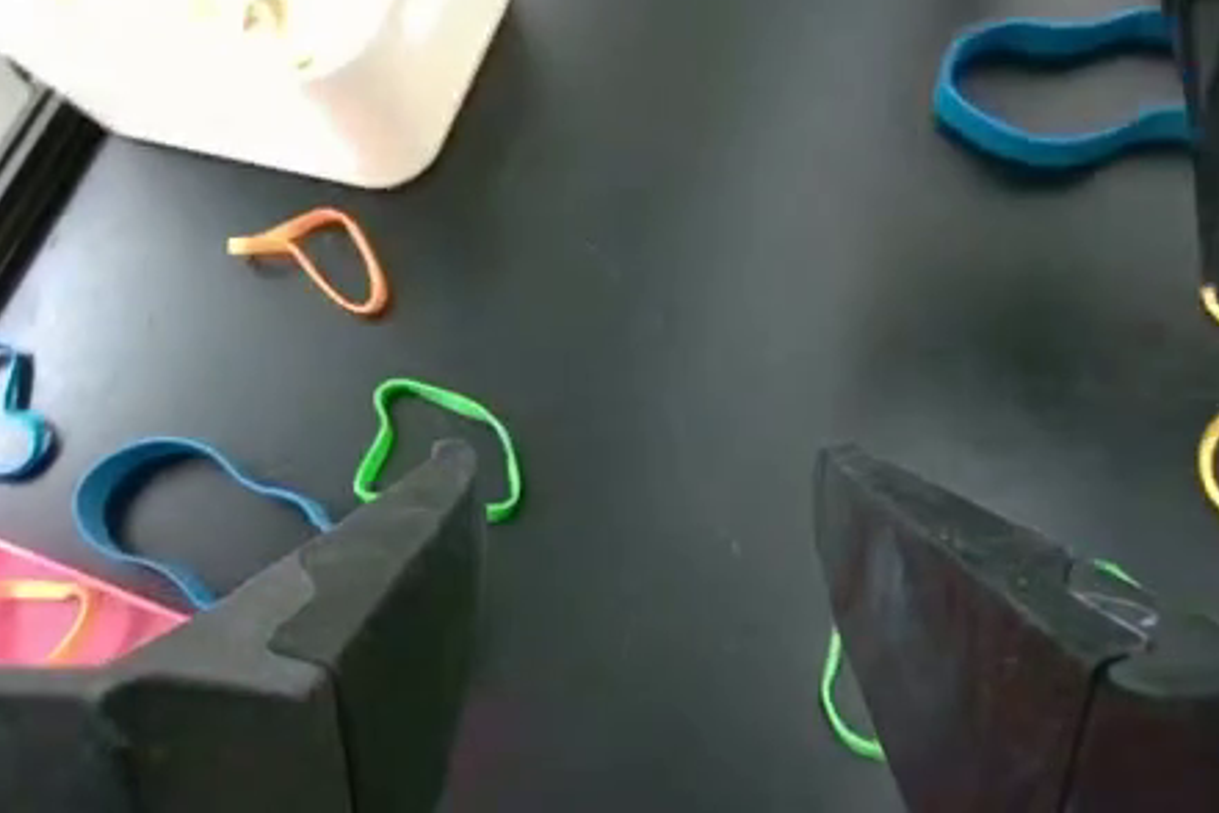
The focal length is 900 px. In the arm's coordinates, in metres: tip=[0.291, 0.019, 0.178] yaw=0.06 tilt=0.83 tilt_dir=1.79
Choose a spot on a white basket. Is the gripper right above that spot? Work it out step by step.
White basket: pixel (261, 20)
Spot straight below the gripper: (712, 656)
Error right in the picture ~ -0.182 m
Error up in the picture ~ 0.273 m
Picture right, in the arm's axes = (cos(yaw), sin(yaw)) = (cos(0.06), sin(0.06)) = (0.998, 0.060)
Picture up, in the arm's axes = (-sin(yaw), cos(yaw)) = (-0.060, 0.998)
Move = error right * picture right + error up * picture up = -0.182 * (0.998, 0.060) + 0.273 * (-0.060, 0.998) = (-0.198, 0.262) m
New position = tip + move = (0.291, 0.019) + (-0.198, 0.262) = (0.093, 0.281) m
Length of the move = sqrt((-0.198)**2 + 0.262**2) = 0.328 m
Lined up (within 0.02 m)? 0.328 >= 0.02, so no
